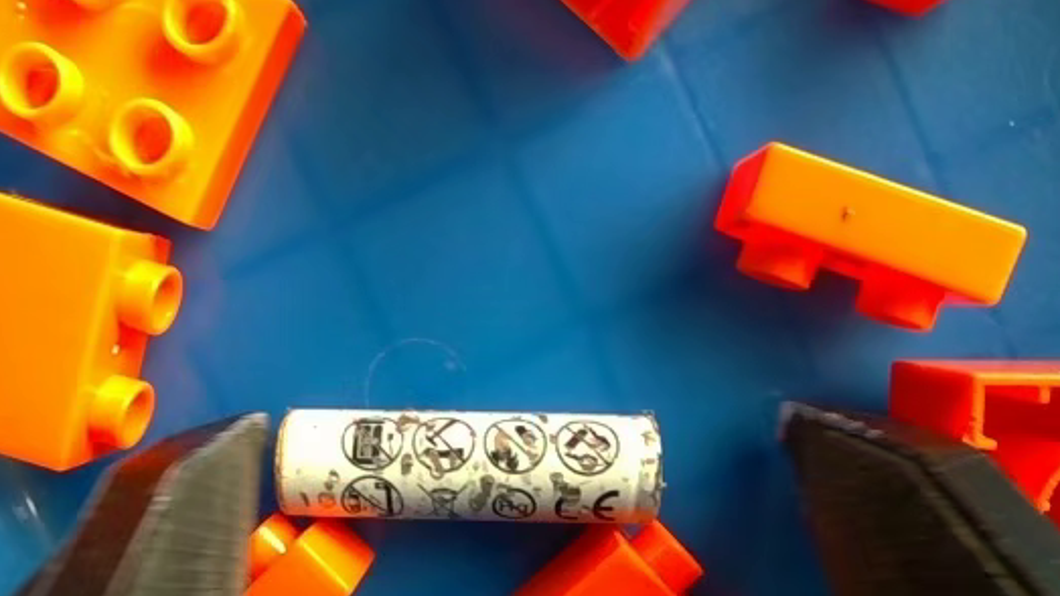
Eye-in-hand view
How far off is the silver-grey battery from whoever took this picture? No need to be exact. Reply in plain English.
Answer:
The depth is 10 centimeters.
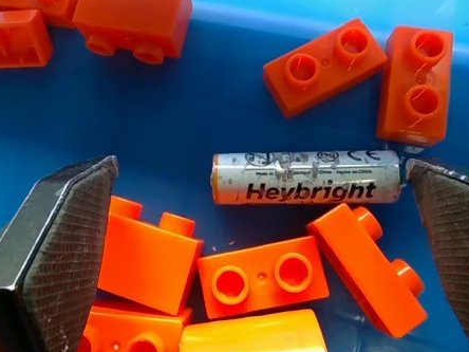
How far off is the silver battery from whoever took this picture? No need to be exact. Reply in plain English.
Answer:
The depth is 12 centimeters.
